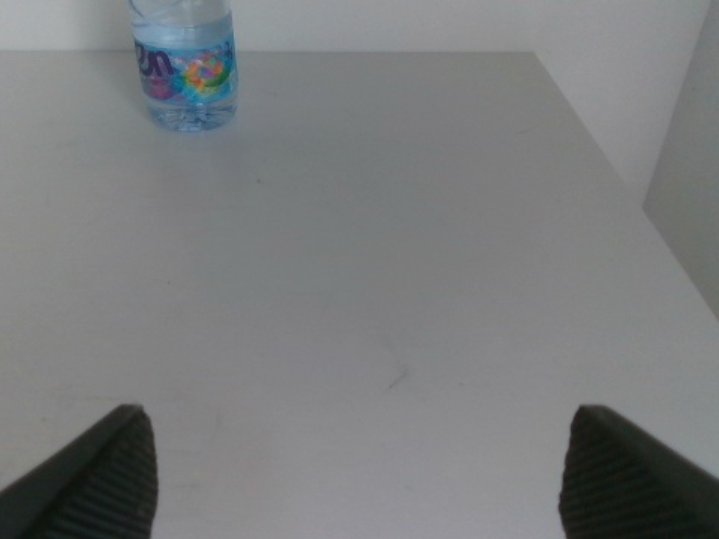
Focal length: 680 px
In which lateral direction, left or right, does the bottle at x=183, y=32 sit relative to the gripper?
left
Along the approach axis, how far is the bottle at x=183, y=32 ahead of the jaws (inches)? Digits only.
14.2
